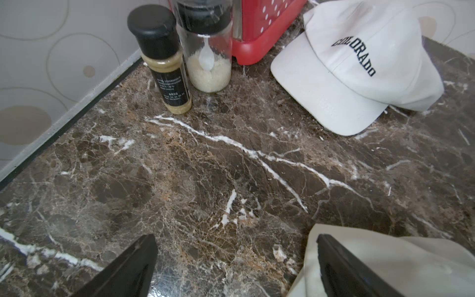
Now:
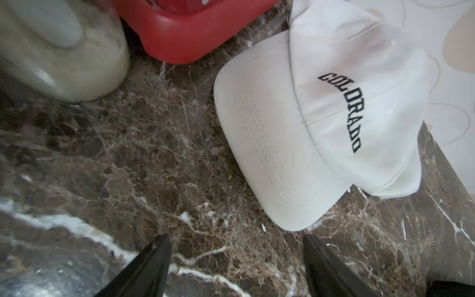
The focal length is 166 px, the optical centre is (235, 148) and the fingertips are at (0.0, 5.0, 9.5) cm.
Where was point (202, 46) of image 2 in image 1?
[262, 52]
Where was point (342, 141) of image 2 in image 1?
[359, 72]
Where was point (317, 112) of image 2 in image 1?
[335, 62]
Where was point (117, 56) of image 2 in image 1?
[229, 67]
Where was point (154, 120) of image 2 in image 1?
[246, 93]
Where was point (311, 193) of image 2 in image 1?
[349, 110]
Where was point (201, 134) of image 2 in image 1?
[269, 95]
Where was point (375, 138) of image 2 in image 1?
[387, 64]
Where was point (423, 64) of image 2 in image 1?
[405, 7]
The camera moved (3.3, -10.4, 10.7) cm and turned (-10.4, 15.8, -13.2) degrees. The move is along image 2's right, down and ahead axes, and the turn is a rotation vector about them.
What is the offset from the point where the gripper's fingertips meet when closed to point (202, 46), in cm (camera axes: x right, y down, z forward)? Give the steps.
In image 1: (262, 52)
Lens distortion: small, but non-square pixels can throw off triangulation
Depth: about 12.2 cm
Right of the camera: about -2.4 cm
Down from the camera: about -7.0 cm
Offset = (right, down, depth) - fingertips = (-2.4, -7.0, 12.2) - (0.0, 5.0, 9.5) = (-2.4, -12.0, 2.7) cm
Would the fingertips close on that exact spot? no
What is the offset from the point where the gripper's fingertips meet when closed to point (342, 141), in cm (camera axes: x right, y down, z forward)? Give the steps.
In image 1: (359, 72)
Lens distortion: small, but non-square pixels can throw off triangulation
Depth: about 15.1 cm
Right of the camera = (x - centre x) * depth / focal length = (342 - 235) * 15.1 / 166 = 9.7 cm
Down from the camera = (y - centre y) * depth / focal length = (141 - 148) * 15.1 / 166 = -0.6 cm
Offset = (right, down, depth) - fingertips = (9.7, -0.6, 15.1) - (0.0, 5.0, 9.5) = (9.7, -5.6, 5.6) cm
Would the fingertips close on that exact spot? no
